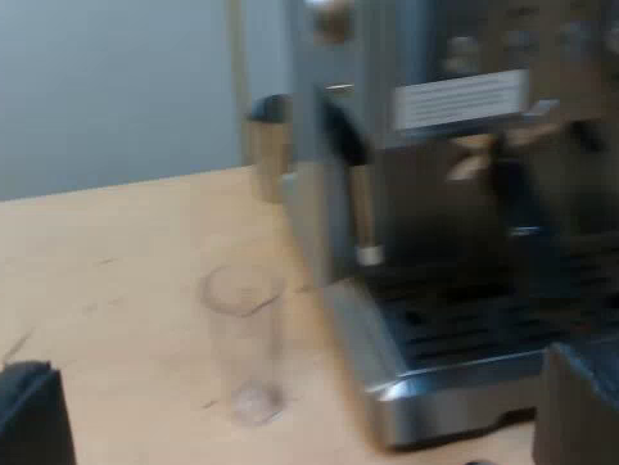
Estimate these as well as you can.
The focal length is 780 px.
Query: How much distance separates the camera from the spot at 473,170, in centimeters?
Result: 52.3
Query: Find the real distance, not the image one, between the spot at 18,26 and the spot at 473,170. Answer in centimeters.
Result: 81.4
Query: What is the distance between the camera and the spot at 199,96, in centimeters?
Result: 124.1
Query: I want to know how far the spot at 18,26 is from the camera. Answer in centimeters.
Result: 109.7
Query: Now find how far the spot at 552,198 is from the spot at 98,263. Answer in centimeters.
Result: 40.3
